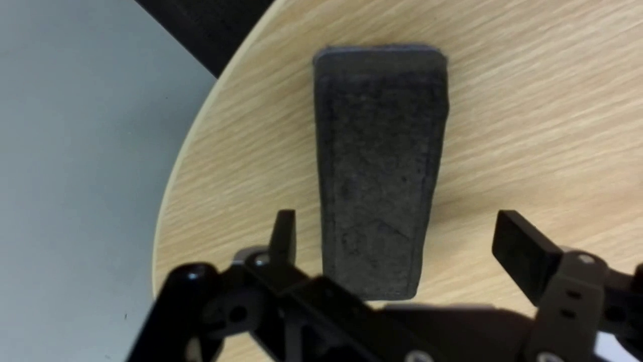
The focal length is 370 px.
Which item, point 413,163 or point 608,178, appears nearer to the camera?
point 413,163

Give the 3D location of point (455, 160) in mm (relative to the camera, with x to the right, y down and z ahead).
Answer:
(62, -11, 175)

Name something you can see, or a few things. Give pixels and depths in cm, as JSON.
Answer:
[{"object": "black duster", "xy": [382, 165], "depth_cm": 15.1}, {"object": "round wooden table", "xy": [241, 186], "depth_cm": 18.6}]

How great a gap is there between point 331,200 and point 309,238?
50mm

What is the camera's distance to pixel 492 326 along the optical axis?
8.9cm

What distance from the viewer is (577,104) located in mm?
158

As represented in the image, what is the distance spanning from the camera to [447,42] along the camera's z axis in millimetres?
143

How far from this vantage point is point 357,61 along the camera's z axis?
0.446 feet

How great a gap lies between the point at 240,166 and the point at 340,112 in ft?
0.21

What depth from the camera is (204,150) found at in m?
0.17

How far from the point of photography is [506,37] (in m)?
0.14

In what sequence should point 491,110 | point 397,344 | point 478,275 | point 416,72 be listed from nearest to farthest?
point 397,344 → point 416,72 → point 491,110 → point 478,275

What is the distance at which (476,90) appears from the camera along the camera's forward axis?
155mm

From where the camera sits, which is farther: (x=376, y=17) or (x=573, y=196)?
(x=573, y=196)

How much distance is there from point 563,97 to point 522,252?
71mm

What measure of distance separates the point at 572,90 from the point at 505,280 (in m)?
0.12

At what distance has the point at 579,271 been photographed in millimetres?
108

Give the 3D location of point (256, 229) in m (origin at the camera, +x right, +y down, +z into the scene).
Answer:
(-0.037, 0.025, 0.203)
